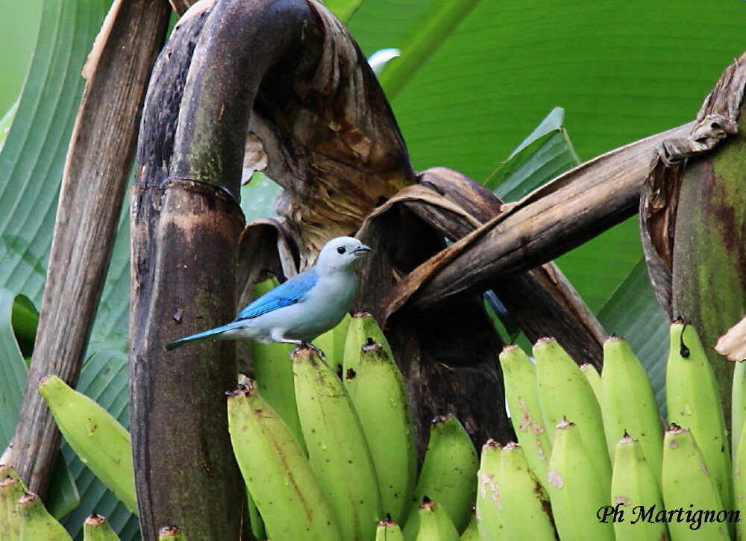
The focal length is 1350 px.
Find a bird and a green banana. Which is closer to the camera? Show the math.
Bird: pixel (298, 302), depth: about 102.0 cm
Green banana: pixel (698, 402), depth: about 90.3 cm
Compare the depths: 90.3 < 102.0
Answer: green banana
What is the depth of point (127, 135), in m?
1.142
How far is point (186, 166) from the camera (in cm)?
93.0
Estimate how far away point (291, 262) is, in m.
1.179
